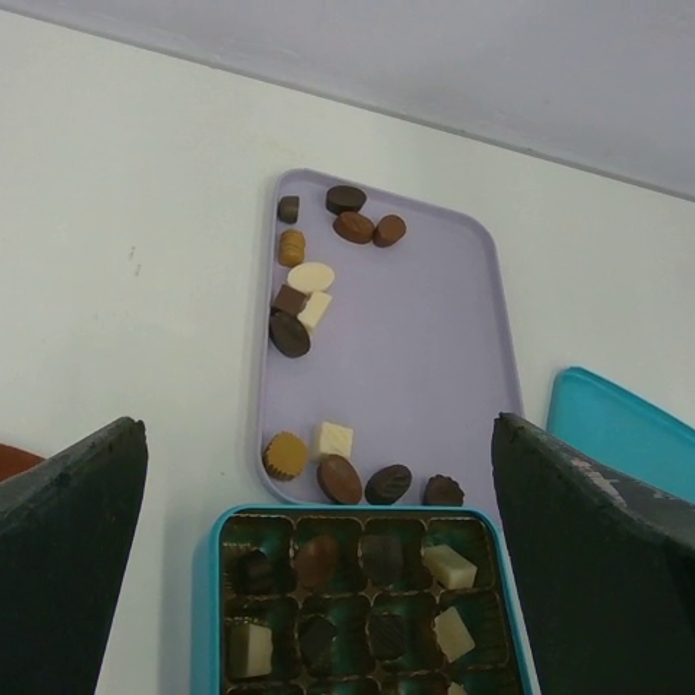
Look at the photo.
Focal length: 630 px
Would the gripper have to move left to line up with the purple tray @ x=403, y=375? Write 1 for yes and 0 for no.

0

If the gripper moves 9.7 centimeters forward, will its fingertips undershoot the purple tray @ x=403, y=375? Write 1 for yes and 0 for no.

1

